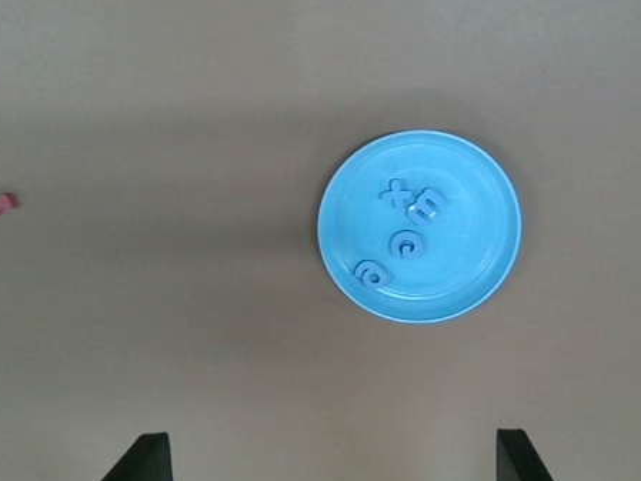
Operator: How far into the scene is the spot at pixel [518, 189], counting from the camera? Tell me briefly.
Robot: I'd estimate 53.2cm.
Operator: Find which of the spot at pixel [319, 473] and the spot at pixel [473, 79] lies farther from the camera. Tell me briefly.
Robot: The spot at pixel [319, 473].
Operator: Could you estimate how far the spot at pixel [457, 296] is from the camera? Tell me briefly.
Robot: It's about 56.3cm away.
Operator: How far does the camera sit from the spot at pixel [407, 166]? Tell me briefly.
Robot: 53.5cm from the camera.
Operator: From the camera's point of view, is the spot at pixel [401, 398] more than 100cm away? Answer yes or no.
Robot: no
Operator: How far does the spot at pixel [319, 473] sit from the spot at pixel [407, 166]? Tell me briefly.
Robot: About 39.0cm.
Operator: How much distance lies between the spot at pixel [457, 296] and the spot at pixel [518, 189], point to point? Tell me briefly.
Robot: Close to 12.5cm.
